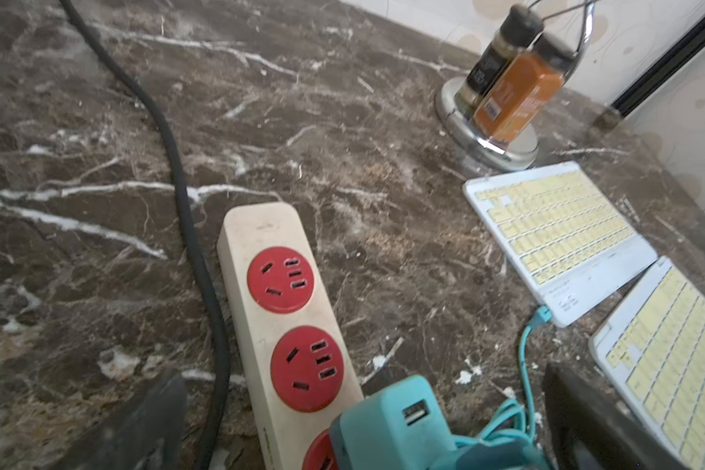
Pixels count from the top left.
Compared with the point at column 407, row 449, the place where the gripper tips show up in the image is higher.
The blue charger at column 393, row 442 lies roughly 1.7 in from the fingertips.
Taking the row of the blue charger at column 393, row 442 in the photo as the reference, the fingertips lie above it.
